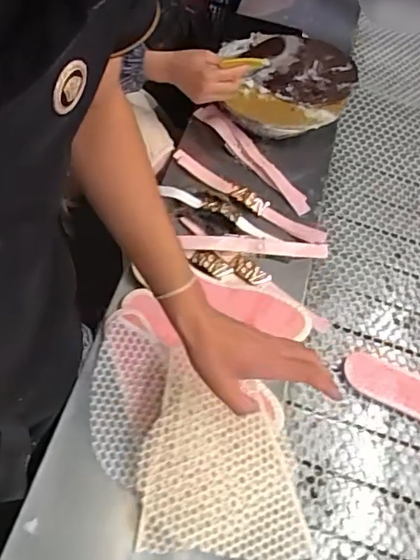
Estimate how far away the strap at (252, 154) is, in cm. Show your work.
Endpoints: (200, 108), (309, 210)
Real size ≈ 24.3 cm
Apparent size = √((309 - 200)² + (210 - 108)²) = 149 px
Focal length ≈ 550 px
Distance = focal length × real size / apparent size = 550 × 24.3 / 149 = 89.7 cm
